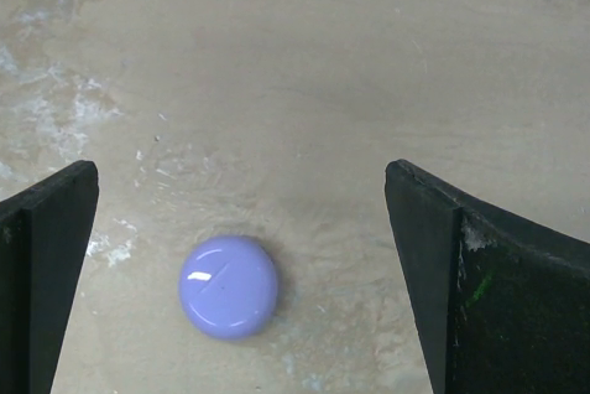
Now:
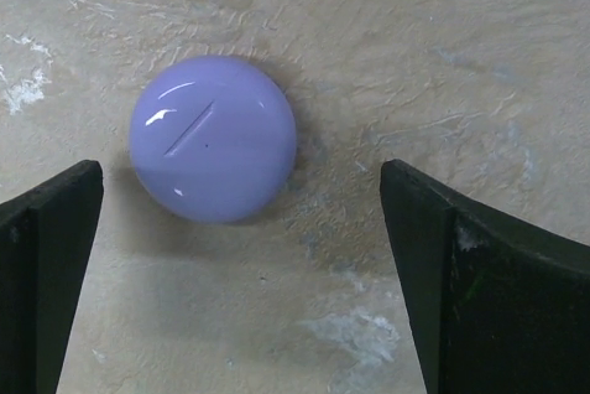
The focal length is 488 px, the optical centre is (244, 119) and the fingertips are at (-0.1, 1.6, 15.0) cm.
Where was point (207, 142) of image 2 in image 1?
[224, 285]
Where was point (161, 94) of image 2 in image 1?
[199, 257]
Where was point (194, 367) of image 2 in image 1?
out of view
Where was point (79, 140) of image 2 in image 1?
[148, 285]
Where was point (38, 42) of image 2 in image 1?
[131, 223]
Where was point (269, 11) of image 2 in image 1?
[265, 210]
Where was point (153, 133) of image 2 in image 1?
[193, 280]
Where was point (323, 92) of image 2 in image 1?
[297, 259]
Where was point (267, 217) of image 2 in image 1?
[262, 341]
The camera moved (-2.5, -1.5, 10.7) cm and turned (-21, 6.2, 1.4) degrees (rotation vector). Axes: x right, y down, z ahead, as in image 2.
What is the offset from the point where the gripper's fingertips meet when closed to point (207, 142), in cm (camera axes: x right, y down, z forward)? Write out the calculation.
Match in image 1: (224, 285)
Lens distortion: small
Without the rotation = (224, 285) rotated by (21, -6.2, -1.4) degrees = (174, 102)
Disparity in y = 102 - 142 = -40 px
Pixels from centre = 102 - 119 = -17 px
Depth = (focal length × move down - pixels from centre × move ahead) / disparity = (488 × (-1.5) - (-17) × 10.7) / (-40) = (-732 - (-181.9)) / (-40) = -550.1 / (-40) = 13.8 cm
Right of the camera = (x - centre x) × depth / focal length = (207 - 244) × 13.8 / 488 = -1.0 cm
Down from the camera = (y - centre y) × depth / focal length = (142 - 119) × 13.8 / 488 = 0.7 cm
Offset = (right, down, depth) - fingertips = (-1.0, 0.7, 13.8) - (-0.1, 1.6, 15.0) = (-0.9, -0.9, -1.2) cm
Between the fingers? maybe
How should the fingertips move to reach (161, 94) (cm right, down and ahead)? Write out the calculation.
Match in image 1: (199, 257)
Lens distortion: small, but there's too little parallax to triangulate reliably
Depth by eye ≈ 13.8 cm
Right of the camera = (x - centre x) × depth / focal length = (161 - 244) × 13.8 / 488 = -2.3 cm
Down from the camera = (y - centre y) × depth / focal length = (94 - 119) × 13.8 / 488 = -0.7 cm
Offset = (right, down, depth) - fingertips = (-2.3, -0.7, 13.8) - (-0.1, 1.6, 15.0) = (-2.2, -2.3, -1.2) cm
Between the fingers? no
